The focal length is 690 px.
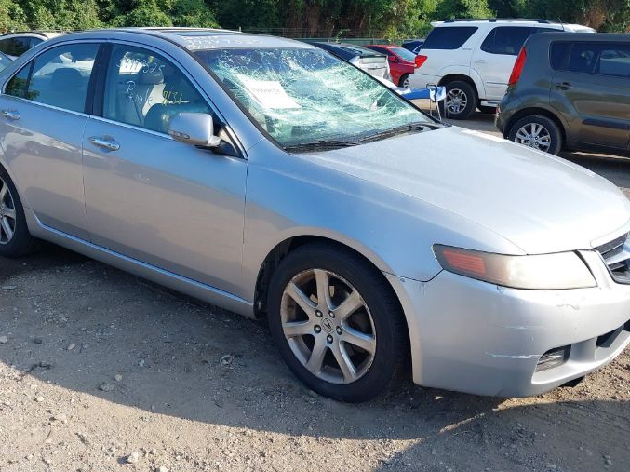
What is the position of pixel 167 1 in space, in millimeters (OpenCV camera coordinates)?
(-7357, -11655, 33810)

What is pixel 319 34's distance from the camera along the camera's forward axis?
3875cm

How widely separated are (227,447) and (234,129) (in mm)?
1558

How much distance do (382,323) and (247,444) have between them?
0.79m

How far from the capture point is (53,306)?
4309mm

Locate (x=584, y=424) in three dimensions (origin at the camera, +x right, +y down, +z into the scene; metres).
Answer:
(1.24, 0.86, 3.19)

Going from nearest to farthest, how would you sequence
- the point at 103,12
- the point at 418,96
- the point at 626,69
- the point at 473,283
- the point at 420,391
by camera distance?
the point at 473,283, the point at 420,391, the point at 418,96, the point at 626,69, the point at 103,12

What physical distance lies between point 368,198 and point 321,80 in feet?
4.55

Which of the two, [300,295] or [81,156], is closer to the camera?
[300,295]

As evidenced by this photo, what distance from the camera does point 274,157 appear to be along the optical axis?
3387mm

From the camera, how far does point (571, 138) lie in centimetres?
878

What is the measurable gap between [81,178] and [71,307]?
0.82m

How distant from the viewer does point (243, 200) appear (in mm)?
3398

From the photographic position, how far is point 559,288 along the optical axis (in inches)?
112

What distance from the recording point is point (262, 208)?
10.9 feet

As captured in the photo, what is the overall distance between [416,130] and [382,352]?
1.66 m

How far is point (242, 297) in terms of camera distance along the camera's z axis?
357 centimetres

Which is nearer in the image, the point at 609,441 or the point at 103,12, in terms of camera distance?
the point at 609,441

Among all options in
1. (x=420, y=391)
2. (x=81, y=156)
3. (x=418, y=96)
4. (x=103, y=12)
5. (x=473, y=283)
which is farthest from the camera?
(x=103, y=12)

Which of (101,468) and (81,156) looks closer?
(101,468)

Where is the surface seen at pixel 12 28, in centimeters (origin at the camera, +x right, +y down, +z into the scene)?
(-1193, -818, 2671)

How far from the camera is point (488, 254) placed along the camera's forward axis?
2.82 m

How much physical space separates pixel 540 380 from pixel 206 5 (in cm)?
3671
